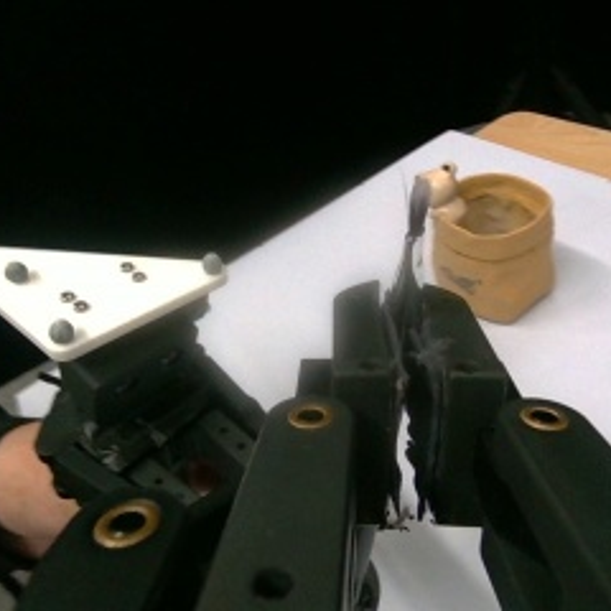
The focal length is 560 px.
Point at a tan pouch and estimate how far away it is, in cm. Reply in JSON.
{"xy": [495, 250], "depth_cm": 33.8}
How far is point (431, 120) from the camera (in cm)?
137.0
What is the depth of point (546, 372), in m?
0.34
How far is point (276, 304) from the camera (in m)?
0.46
